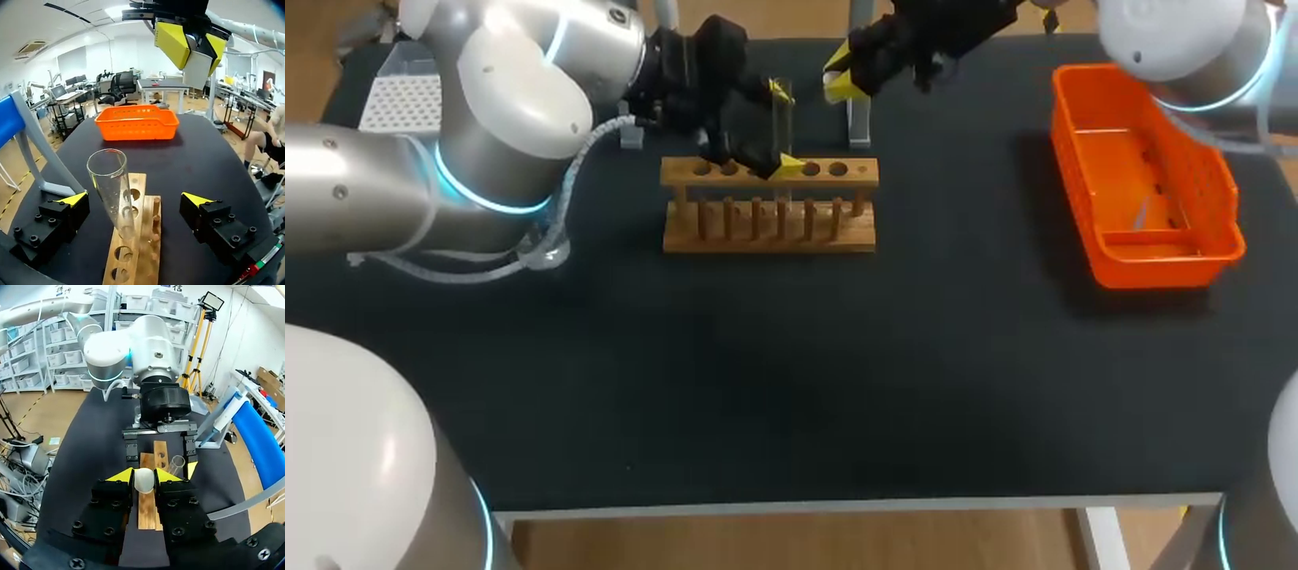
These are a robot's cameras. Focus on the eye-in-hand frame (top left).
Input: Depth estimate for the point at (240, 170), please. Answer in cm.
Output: 30.1
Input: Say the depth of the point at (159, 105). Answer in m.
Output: 2.275
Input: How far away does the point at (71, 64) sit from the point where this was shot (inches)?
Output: 168.1
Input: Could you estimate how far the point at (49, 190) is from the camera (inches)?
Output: 9.9
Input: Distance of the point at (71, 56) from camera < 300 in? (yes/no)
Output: Yes.
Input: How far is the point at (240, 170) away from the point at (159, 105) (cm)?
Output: 212.0
